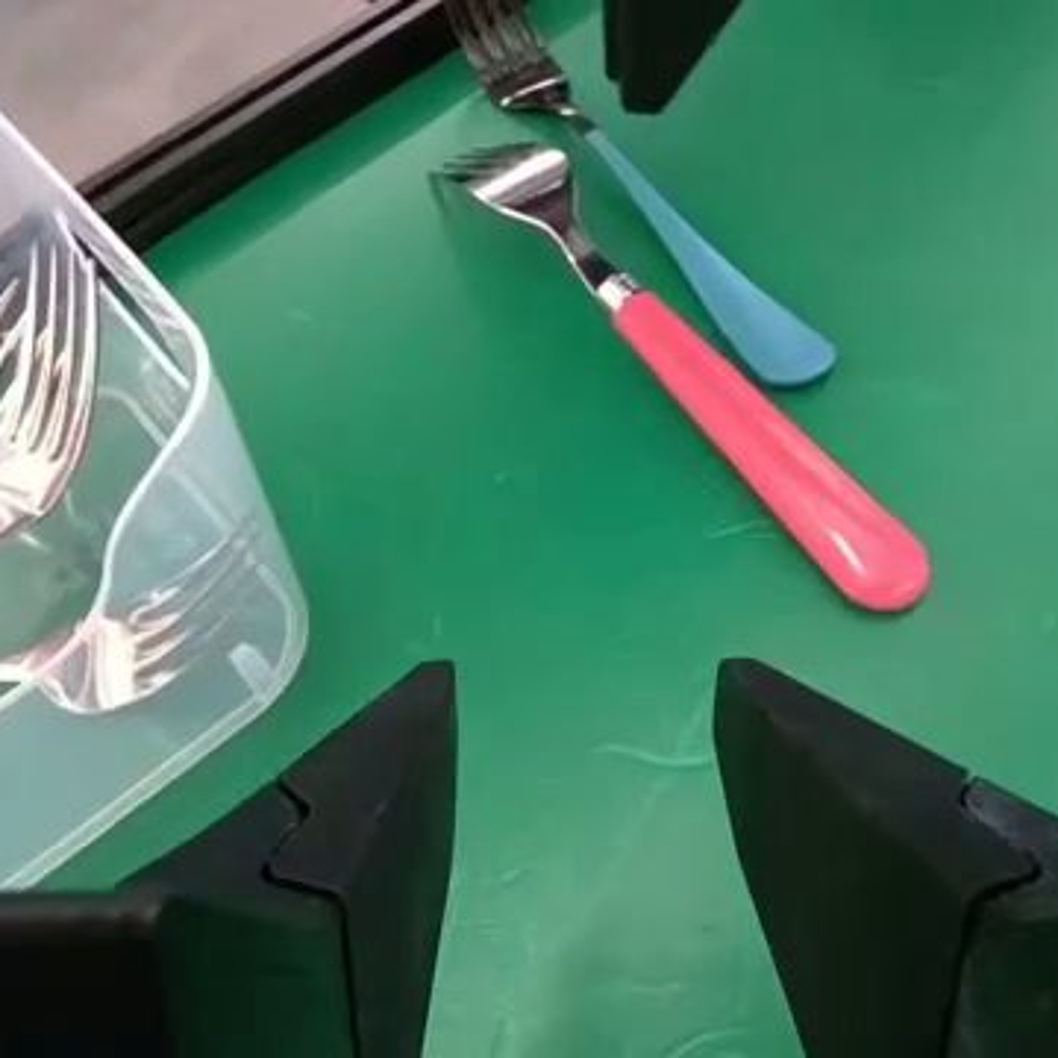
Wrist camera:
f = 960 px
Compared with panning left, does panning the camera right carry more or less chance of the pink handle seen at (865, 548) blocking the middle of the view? more
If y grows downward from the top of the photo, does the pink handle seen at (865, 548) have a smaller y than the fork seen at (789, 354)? no
